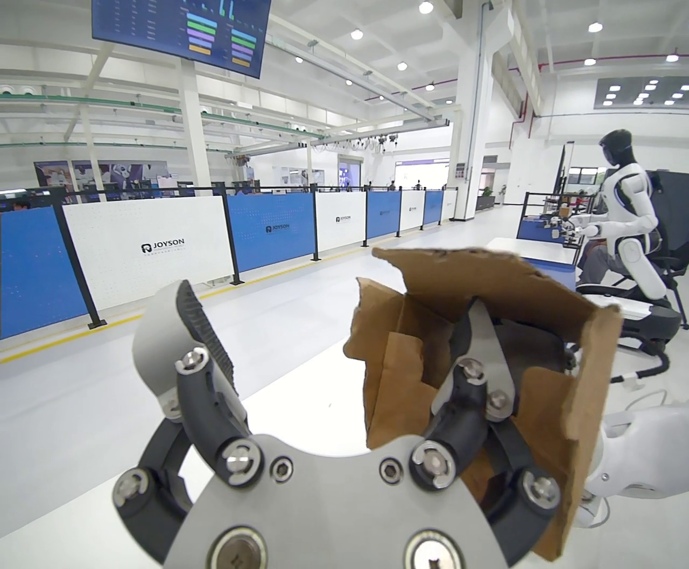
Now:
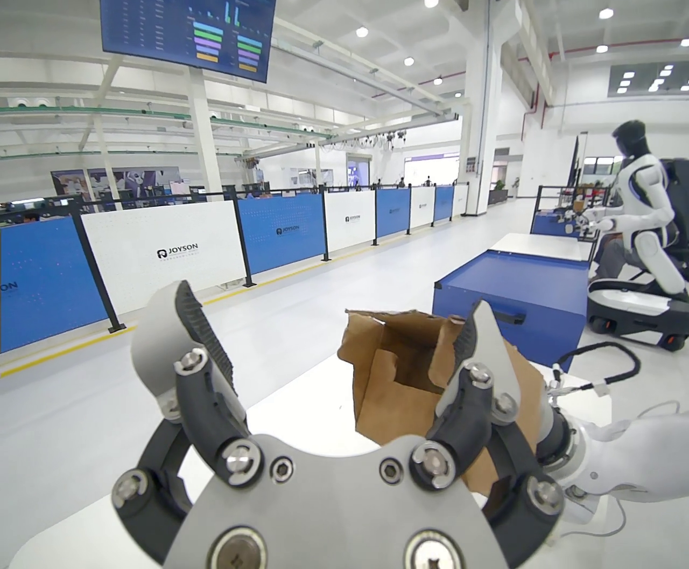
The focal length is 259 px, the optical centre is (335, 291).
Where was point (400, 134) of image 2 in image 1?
[392, 138]
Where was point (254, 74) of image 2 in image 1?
[247, 69]
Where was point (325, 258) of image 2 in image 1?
[314, 258]
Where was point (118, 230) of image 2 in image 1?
[101, 223]
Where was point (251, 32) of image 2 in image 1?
[246, 26]
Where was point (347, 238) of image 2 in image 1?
[337, 238]
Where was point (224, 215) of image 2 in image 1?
[212, 211]
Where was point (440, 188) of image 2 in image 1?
[429, 192]
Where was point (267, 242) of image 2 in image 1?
[256, 240]
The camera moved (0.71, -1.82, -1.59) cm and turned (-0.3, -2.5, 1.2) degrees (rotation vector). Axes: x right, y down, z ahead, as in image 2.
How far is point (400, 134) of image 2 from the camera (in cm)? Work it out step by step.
In image 1: (392, 138)
Lens distortion: small
With the camera's turn undone = (392, 138) rotated by (0.3, 2.5, -1.2) degrees = (401, 133)
Disparity in x = 401 - 400 = 1 px, too small to triangulate
Depth by eye ≈ 621.9 cm
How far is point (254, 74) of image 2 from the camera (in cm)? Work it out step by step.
In image 1: (247, 69)
Lens distortion: too large to triangulate
Depth by eye ≈ 262.1 cm
